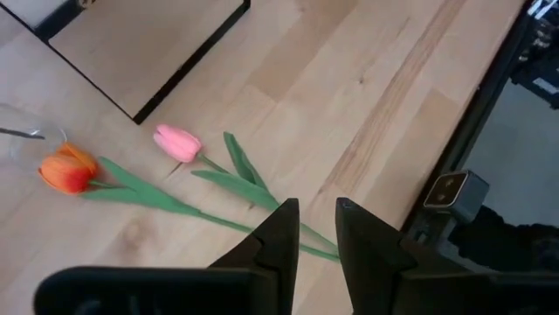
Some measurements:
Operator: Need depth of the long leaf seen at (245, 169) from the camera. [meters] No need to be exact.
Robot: 0.31 m
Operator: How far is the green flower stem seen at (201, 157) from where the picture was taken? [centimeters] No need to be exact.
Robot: 30 cm
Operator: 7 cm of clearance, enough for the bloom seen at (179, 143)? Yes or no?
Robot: yes
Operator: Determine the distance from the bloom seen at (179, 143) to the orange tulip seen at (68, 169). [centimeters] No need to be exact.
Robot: 10 cm
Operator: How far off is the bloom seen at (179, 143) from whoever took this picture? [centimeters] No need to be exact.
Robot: 28 cm
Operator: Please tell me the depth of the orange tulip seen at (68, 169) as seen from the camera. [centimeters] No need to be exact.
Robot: 26 cm
